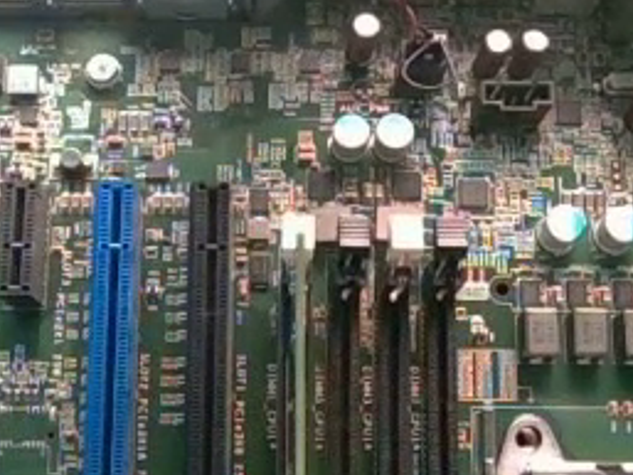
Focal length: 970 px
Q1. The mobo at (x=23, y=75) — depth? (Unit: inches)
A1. That's 8.9 in.

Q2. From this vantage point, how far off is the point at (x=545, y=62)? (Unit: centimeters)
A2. The depth is 23.2 cm.

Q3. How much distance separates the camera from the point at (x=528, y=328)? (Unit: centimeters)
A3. It's about 20.9 cm away.

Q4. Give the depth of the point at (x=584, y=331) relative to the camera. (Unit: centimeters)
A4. That's 20.9 cm.

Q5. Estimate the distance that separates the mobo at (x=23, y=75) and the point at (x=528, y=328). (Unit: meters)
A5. Somewhere around 0.127 m.

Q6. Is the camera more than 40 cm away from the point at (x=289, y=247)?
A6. no

